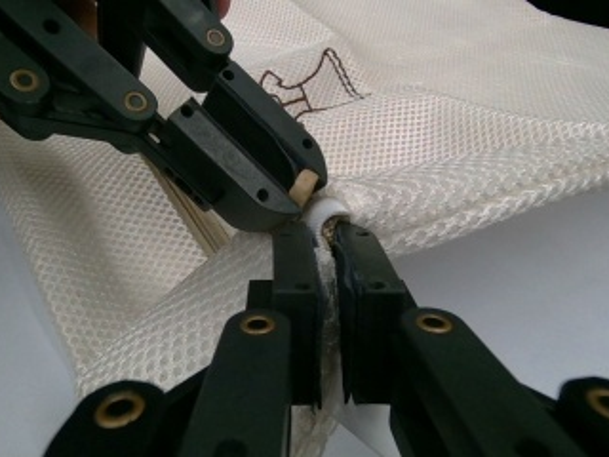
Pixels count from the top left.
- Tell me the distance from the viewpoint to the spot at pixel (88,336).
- Looks like 17.3 cm.
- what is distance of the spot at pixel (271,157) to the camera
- Its depth is about 12.2 cm.
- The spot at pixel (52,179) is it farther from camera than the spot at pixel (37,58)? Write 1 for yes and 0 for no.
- 1
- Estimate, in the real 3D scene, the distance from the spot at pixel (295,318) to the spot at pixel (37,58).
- Looks like 8.1 cm.
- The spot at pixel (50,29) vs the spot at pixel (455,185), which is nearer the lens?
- The spot at pixel (50,29) sits closer.
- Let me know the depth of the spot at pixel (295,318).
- About 7.6 cm.
